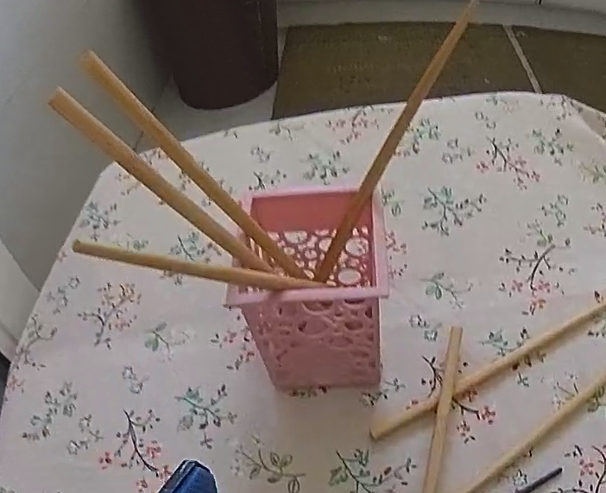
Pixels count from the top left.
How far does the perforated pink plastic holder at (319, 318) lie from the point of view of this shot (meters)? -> 0.264 m
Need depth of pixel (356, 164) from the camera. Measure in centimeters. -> 44.0 cm
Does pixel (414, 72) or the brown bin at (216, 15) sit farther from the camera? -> Pixel (414, 72)
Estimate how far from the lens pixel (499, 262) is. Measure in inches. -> 14.5 in
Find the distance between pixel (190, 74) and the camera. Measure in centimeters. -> 94.5 cm
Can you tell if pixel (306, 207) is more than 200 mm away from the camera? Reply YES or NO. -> YES
